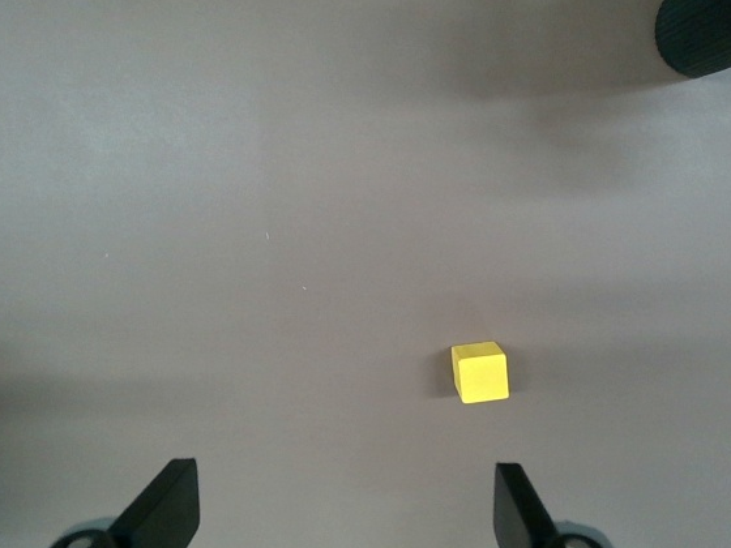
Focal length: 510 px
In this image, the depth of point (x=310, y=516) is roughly 0.600 m.
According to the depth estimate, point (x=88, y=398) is 0.579 m from the camera.
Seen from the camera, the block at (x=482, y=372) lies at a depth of 0.512 m.
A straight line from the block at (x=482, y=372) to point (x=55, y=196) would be 0.481 m long.
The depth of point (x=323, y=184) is 0.532 m.
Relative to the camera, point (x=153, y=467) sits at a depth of 0.593 m.
